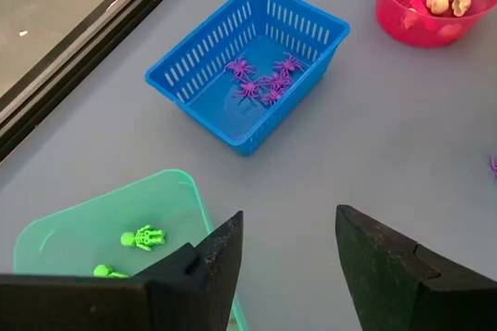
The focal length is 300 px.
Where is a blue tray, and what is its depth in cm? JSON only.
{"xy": [255, 30], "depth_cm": 32.2}
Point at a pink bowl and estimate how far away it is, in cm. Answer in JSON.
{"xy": [421, 28], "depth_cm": 28.9}
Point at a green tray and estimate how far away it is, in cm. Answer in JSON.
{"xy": [69, 242], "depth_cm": 22.8}
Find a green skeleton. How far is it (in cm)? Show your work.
Location: (146, 237)
Opposite edges: (121, 238), (164, 238)
Size in the image = 164 - 121 = 43 px
Real size ≈ 3.6 cm
Distance from the camera = focal length * real size / size in the image = 300 * 3.6 / 43 = 25.1 cm
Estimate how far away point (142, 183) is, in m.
0.21
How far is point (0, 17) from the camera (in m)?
1.57
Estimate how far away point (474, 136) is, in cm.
26.9
